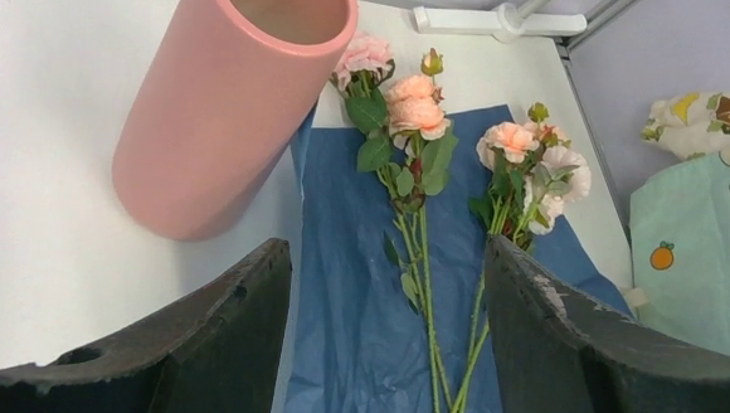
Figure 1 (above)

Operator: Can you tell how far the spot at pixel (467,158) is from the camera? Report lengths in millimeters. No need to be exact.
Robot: 696 mm from the camera.
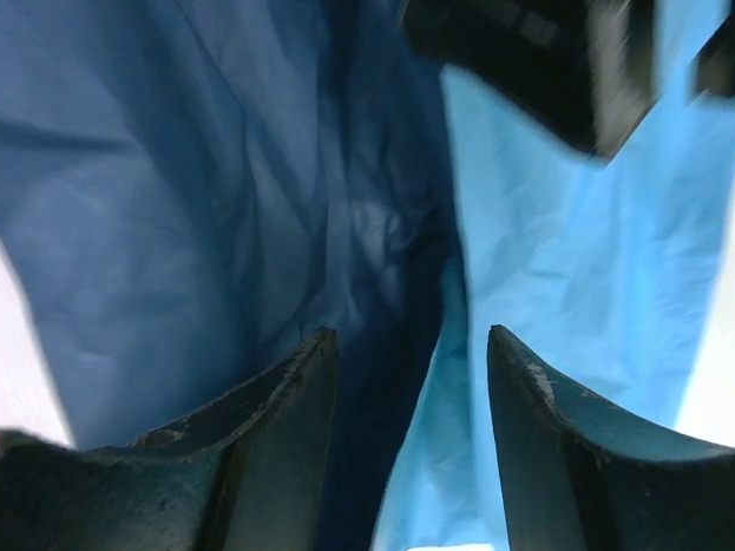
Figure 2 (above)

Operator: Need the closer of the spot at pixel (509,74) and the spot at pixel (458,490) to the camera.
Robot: It's the spot at pixel (509,74).
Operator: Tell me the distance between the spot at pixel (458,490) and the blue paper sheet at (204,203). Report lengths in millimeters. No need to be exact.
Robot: The distance is about 160 mm.
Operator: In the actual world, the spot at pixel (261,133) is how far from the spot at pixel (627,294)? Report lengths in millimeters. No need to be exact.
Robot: It comes to 168 mm.
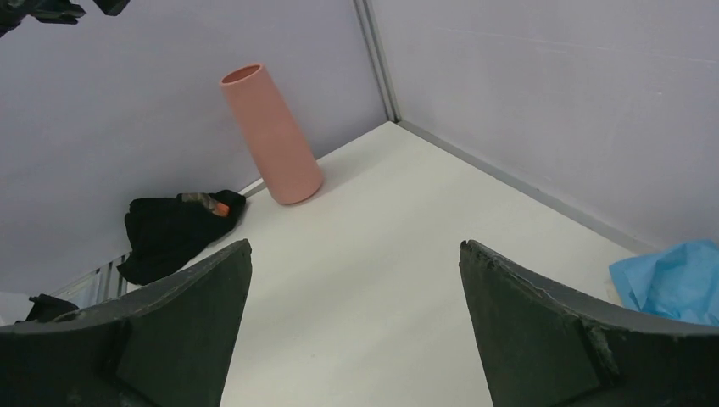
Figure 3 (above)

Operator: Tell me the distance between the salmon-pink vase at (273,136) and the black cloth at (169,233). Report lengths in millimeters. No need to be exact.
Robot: Estimated: 303 mm.
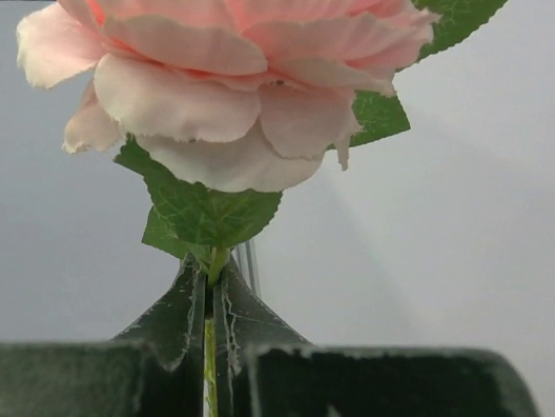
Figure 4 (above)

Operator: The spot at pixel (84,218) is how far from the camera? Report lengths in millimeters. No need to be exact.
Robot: Looks like 738 mm.
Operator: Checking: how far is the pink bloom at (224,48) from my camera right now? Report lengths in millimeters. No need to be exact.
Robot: Maybe 78 mm.
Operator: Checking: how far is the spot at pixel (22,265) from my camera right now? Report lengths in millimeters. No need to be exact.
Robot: Roughly 688 mm.
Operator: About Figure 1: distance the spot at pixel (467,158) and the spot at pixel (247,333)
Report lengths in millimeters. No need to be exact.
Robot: Best guess: 616 mm.
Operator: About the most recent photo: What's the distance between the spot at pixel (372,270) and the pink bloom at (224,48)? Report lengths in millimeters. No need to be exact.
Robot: About 575 mm.
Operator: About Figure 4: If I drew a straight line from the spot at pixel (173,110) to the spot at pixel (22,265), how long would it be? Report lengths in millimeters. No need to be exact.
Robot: That's roughly 735 mm.
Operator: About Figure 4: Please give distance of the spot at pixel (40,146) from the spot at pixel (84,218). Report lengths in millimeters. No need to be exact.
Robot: I'd say 138 mm.
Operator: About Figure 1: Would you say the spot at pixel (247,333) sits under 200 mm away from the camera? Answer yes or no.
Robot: Yes
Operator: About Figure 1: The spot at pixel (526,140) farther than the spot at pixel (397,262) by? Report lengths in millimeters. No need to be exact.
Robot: By about 101 mm.
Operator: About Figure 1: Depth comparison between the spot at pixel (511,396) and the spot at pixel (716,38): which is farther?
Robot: The spot at pixel (716,38) is the farther one.
